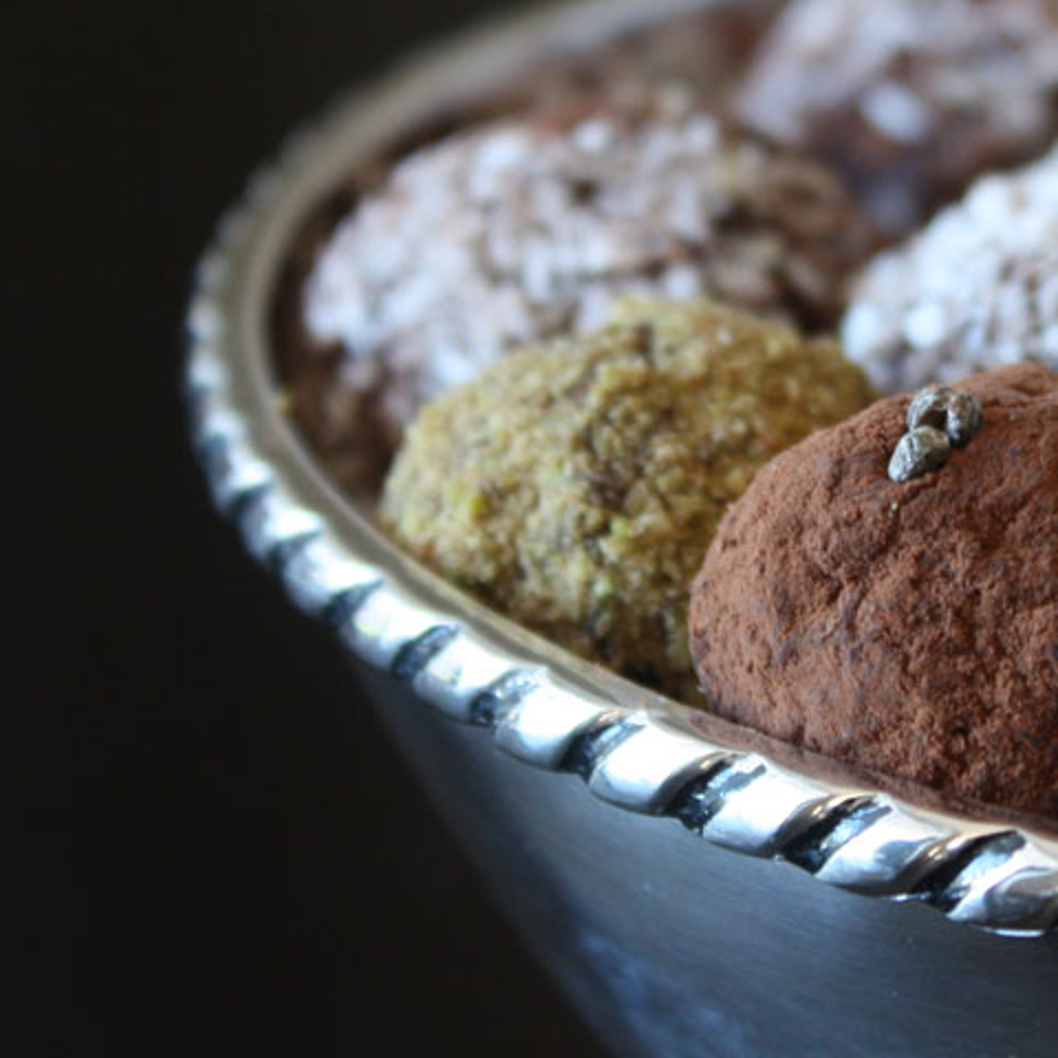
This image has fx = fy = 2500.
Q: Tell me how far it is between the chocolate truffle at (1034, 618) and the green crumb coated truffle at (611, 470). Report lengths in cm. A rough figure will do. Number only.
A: 3
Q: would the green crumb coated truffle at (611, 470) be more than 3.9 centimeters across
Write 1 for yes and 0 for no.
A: 0
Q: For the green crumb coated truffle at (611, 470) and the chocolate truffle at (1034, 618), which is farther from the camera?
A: green crumb coated truffle
